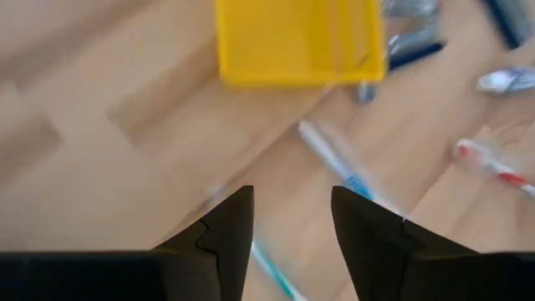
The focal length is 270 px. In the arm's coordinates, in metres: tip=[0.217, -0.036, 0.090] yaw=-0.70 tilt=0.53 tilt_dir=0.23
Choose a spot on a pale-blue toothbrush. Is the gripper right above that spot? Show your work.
Pale-blue toothbrush: at (333, 157)
Where the gripper would land: (241, 187)
Error right in the image ≈ 0.075 m
Error up in the image ≈ 0.023 m
Image right, in the arm's axes = (cos(yaw), sin(yaw)) = (cos(-0.70), sin(-0.70)) = (0.765, -0.644)
Image up, in the arm's axes = (-sin(yaw), cos(yaw)) = (0.644, 0.765)
Move = error right × image right + error up × image up = 0.075 × (0.765, -0.644) + 0.023 × (0.644, 0.765) = (0.072, -0.031) m
New position = tip + move = (0.217, -0.036) + (0.072, -0.031) = (0.289, -0.067) m
Distance to move = √(0.072² + (-0.031)²) = 0.078 m
Lined up (within 0.02 m)? 0.078 ≥ 0.02, so no
